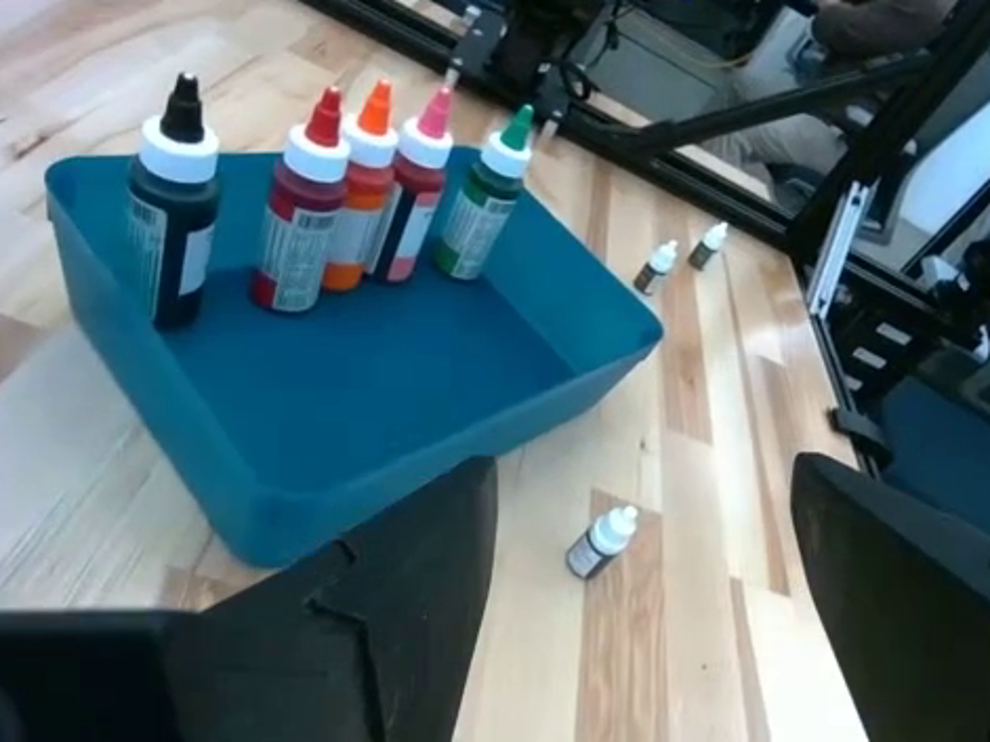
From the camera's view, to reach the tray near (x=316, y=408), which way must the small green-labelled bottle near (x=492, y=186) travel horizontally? left
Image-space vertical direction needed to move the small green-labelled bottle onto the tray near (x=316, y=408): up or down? down
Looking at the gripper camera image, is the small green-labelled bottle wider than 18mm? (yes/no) yes
